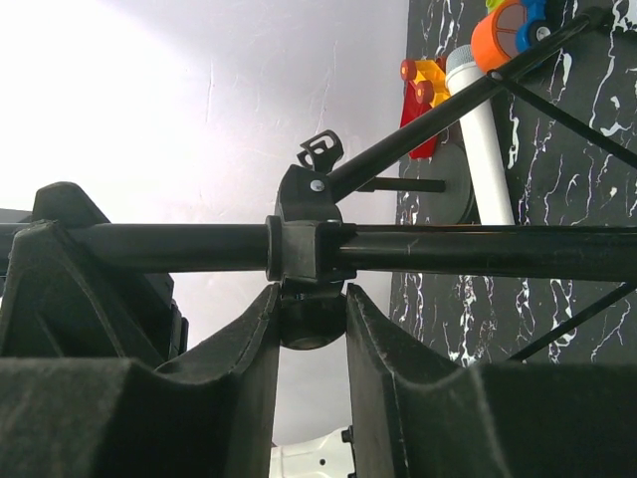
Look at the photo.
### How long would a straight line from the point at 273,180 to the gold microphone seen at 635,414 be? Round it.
no gold microphone in view

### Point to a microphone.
483,149

